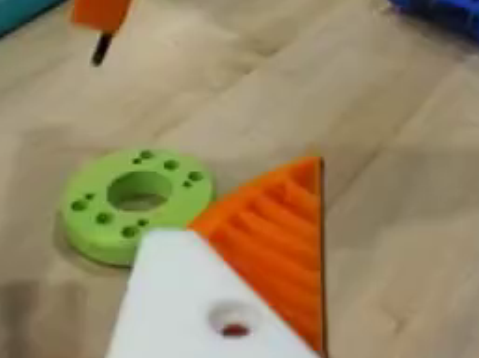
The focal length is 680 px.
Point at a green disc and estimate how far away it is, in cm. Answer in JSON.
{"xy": [138, 192], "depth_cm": 42.1}
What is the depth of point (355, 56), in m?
0.584
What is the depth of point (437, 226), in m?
0.421
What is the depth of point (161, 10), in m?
0.628
